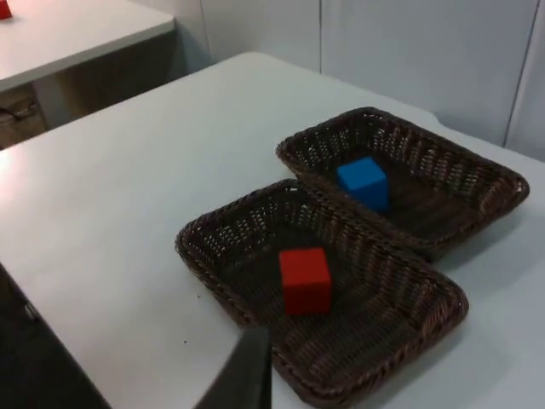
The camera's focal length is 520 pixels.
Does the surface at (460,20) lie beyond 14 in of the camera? Yes.
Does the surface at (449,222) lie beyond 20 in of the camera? Yes.
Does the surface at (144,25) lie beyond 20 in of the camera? Yes.
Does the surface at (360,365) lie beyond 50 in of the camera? No.
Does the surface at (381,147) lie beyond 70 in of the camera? No.
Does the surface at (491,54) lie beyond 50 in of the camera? No.
